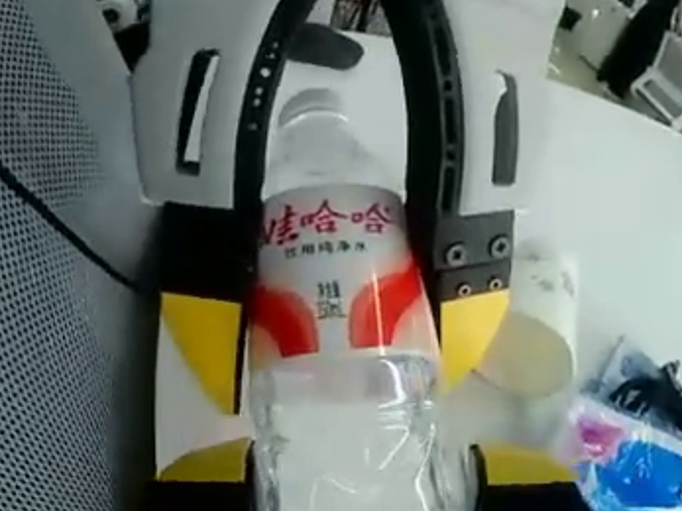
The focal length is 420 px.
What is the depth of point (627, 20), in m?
2.613
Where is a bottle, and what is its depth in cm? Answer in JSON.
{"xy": [364, 502], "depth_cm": 7.7}
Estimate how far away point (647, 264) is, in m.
0.365
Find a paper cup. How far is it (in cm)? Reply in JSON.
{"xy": [529, 362], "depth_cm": 21.5}
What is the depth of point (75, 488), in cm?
13.2
